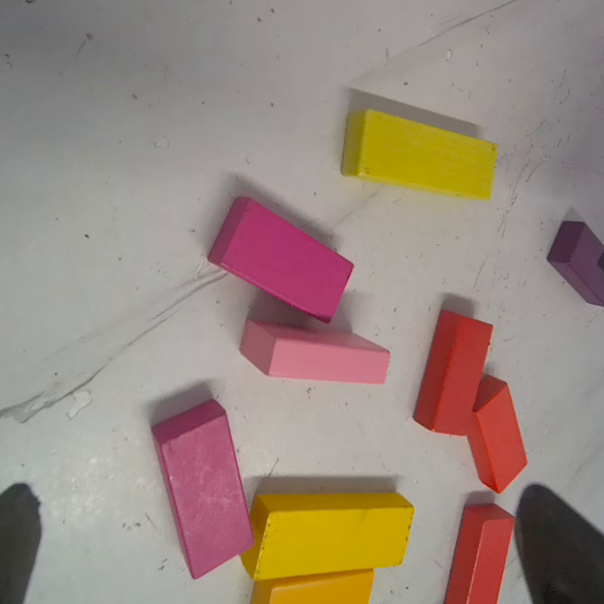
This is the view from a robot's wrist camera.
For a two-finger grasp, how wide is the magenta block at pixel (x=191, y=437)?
2.9 centimeters
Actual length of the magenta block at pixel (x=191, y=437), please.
6.3 centimeters
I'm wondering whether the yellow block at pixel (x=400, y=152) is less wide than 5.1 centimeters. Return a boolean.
true
